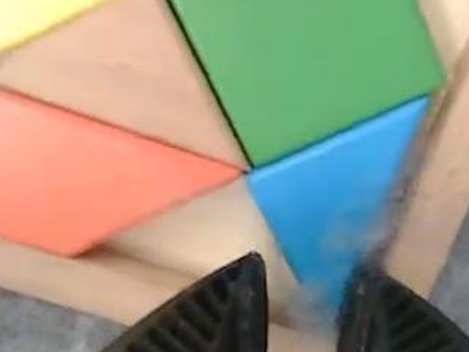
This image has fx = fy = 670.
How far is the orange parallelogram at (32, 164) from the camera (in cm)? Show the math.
Physical size ≈ 2.9 cm
Edges: (11, 240), (50, 103)
Size in the image = √((50 − 11)² + (240 − 103)²) = 142 px
Depth = focal length × physical size ÷ size in the image = 670 × 2.9 ÷ 142 = 13.7 cm
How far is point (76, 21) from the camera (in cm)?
12.3
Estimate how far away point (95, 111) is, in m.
0.128
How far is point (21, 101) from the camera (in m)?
0.126
